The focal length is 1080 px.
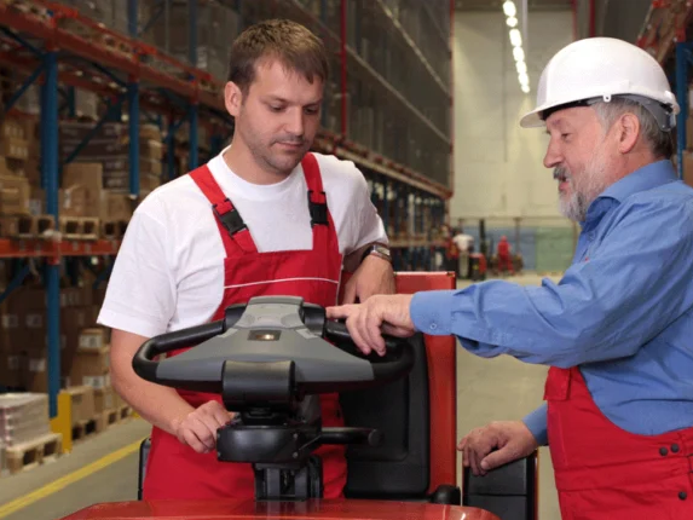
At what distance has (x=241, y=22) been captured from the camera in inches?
455

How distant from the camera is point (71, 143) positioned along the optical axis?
10043 mm

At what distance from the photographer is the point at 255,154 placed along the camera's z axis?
2.72 m

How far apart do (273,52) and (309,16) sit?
1075 cm

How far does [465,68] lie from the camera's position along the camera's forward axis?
34.9 m

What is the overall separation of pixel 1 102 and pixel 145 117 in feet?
15.1

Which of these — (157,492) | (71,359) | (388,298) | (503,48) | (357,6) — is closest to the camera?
(388,298)

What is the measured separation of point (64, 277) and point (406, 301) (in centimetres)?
820

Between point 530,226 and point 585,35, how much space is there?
73.1 ft

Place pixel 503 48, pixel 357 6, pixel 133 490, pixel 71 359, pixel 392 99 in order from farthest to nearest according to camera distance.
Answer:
pixel 503 48 → pixel 392 99 → pixel 357 6 → pixel 71 359 → pixel 133 490

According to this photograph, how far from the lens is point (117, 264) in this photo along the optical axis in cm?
267

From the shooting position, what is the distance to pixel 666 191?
2.29 meters

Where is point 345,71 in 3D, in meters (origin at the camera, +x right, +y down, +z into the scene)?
(-0.02, -2.66, 15.24)

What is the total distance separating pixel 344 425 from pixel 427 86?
70.0 feet

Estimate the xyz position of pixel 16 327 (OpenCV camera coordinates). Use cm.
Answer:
(-267, 54, 880)

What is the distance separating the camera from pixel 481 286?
7.15 ft

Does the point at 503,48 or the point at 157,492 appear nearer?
the point at 157,492

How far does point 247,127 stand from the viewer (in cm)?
271

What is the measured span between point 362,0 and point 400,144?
462 centimetres

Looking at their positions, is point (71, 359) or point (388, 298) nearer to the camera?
point (388, 298)

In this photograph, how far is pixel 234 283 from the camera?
2651mm

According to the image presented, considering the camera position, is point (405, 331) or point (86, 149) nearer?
point (405, 331)

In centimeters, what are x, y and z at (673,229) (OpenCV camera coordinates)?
(67, -6, 218)
